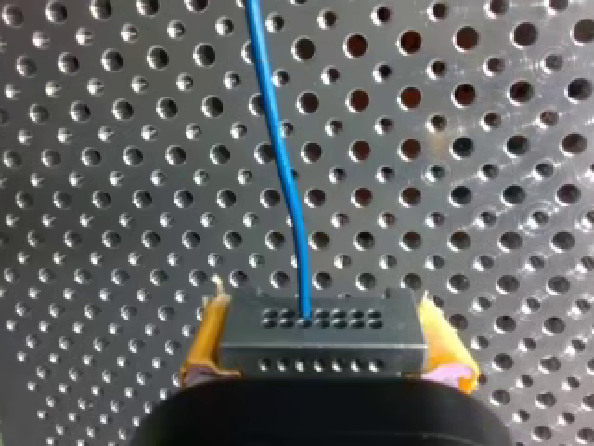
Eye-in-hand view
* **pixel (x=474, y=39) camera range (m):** 0.205
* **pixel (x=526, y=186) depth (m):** 0.220
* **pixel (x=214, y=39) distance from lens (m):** 0.223
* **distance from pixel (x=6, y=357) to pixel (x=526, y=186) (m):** 0.283
